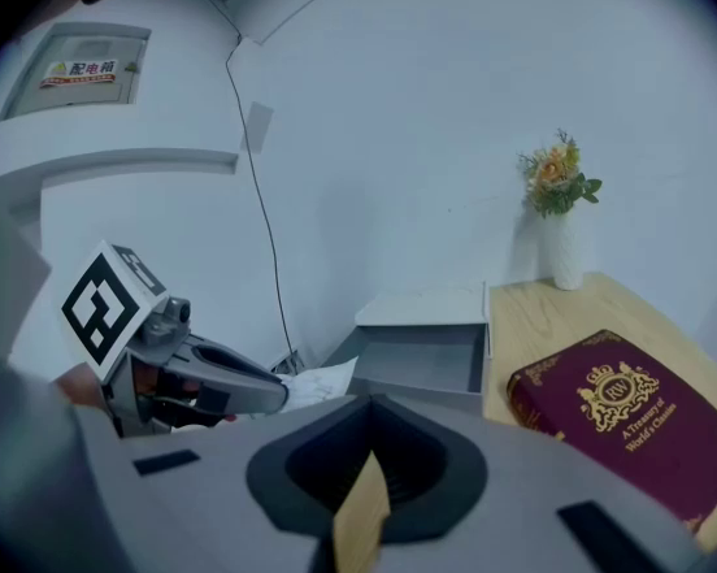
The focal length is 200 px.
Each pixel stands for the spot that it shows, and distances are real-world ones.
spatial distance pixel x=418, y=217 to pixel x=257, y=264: 62.6 centimetres
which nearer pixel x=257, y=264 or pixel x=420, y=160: pixel x=420, y=160
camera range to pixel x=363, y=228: 60.3 centimetres
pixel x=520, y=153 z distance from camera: 34.5 centimetres
